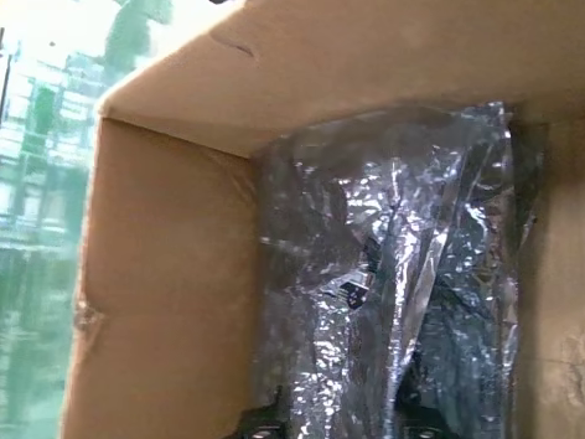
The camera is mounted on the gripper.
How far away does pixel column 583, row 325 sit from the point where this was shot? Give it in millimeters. 198
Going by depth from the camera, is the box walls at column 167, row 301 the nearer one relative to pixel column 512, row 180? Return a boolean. false
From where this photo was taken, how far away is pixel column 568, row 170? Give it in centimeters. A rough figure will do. 21
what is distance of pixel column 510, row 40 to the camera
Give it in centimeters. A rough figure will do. 16
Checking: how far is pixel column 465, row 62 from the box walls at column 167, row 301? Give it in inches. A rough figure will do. 8
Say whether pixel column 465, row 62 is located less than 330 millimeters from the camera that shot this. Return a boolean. true
